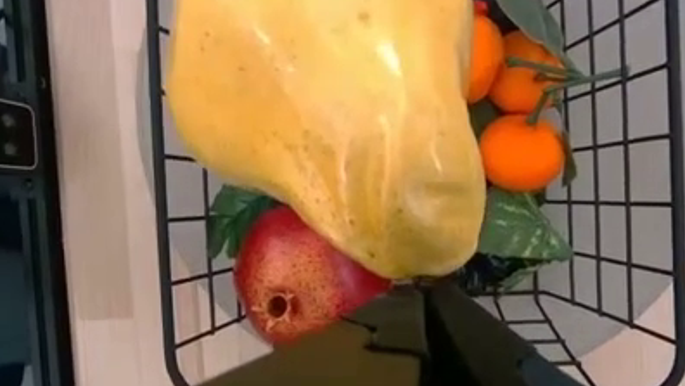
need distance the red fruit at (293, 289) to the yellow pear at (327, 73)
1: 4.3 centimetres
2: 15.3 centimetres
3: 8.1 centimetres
2
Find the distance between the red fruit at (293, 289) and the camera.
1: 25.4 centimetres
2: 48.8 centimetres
1
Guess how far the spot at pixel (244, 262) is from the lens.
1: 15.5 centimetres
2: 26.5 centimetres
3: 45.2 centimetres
2
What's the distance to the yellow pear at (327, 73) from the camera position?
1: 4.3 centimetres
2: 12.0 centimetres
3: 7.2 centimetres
2
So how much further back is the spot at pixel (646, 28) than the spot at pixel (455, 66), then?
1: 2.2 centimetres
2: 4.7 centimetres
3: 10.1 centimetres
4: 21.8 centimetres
4
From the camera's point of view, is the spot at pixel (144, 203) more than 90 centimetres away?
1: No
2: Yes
1
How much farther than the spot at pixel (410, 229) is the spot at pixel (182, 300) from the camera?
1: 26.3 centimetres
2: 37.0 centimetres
1
